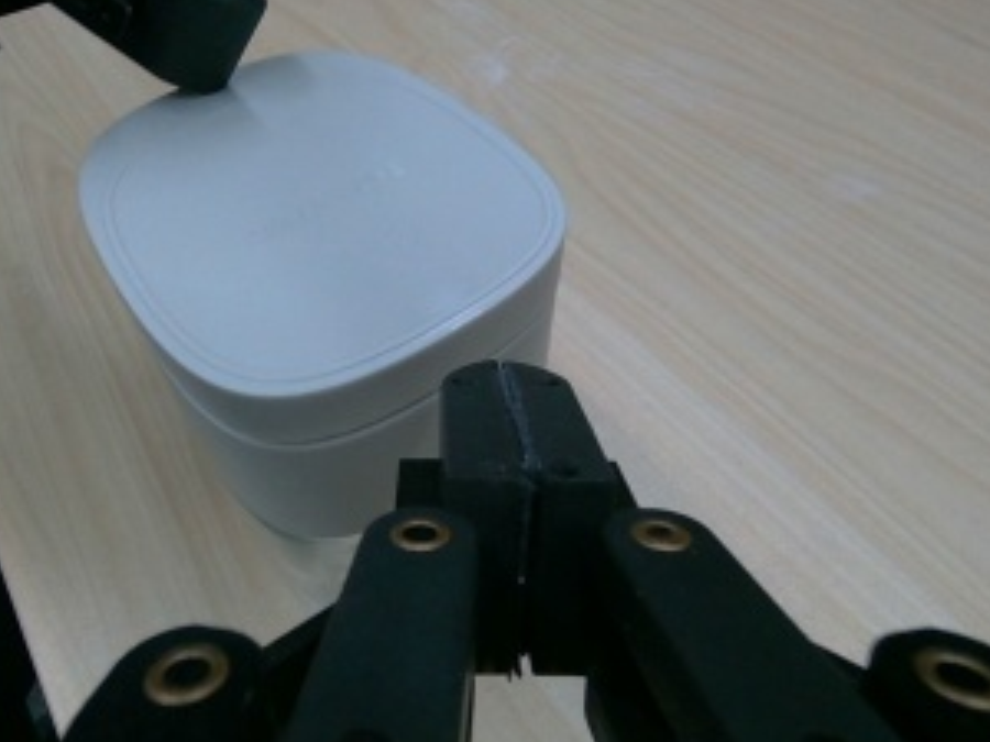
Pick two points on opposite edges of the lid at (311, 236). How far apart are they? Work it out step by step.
Physical size ≈ 7.3 cm
Edges: (142, 321), (508, 139)
Size in the image = √((508 - 142)² + (321 - 139)²) = 409 px
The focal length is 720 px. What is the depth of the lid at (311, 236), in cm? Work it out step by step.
Distance = focal length × physical size / size in the image = 720 × 7.3 / 409 = 12.9 cm
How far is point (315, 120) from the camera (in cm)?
14.0
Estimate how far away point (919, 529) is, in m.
0.21
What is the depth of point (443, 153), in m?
0.13
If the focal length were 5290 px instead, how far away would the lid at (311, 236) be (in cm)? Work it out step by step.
Distance = focal length × physical size / size in the image = 5290 × 7.3 / 409 = 94.4 cm
